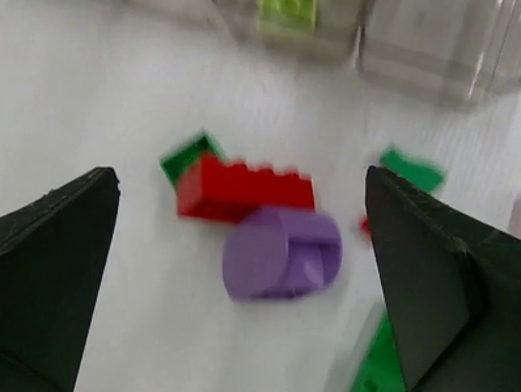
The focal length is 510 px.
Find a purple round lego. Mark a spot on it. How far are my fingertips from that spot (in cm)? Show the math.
Where the fingertips would meet: at (237, 178), depth ≈ 14.9 cm
Purple round lego: at (282, 253), depth ≈ 23.0 cm
Forward = object depth − fingertip depth = 23.0 − 14.9 = 8.1 cm
Right of the fingertips ≈ 1.7 cm
Down from the fingertips ≈ 4.2 cm
Total distance = √(forward² + right² + down²) = √(8.1² + 1.7² + 4.2²) = 9.3 cm
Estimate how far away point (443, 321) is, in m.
0.087
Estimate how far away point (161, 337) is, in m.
0.291
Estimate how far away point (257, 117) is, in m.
0.303
